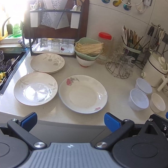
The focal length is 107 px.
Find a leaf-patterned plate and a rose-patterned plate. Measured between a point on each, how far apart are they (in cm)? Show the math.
Leaf-patterned plate: at (35, 88), depth ≈ 46.9 cm
Rose-patterned plate: at (83, 94), depth ≈ 47.4 cm
Offset in the image plane ≈ 21.9 cm
Depth offset = 47.4 - 46.9 = 0.5 cm
Total distance = √(offset in the image plane² + depth offset²) = √(21.9² + 0.5²) = 21.9 cm
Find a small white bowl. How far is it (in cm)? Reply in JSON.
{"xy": [157, 102], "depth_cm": 48.3}
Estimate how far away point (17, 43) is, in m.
0.763
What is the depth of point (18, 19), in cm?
66.3
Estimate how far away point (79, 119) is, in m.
0.397
